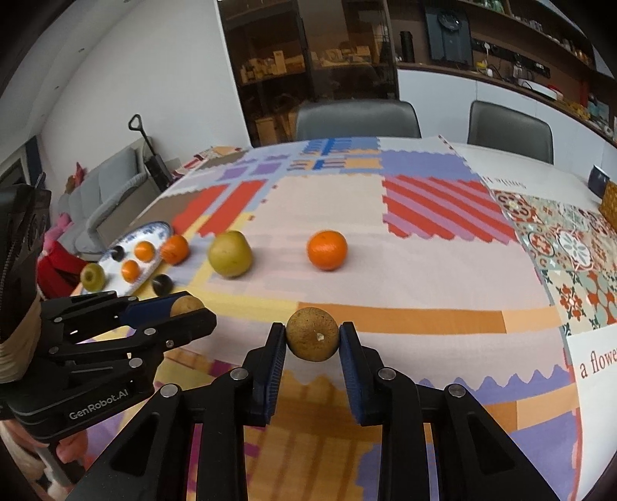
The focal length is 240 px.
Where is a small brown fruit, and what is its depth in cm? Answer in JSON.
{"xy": [311, 327], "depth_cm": 10.5}
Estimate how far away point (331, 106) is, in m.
0.586
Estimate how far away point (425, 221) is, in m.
0.271
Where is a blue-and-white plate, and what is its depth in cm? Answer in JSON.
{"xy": [157, 232], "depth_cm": 35.0}
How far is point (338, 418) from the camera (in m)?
0.137
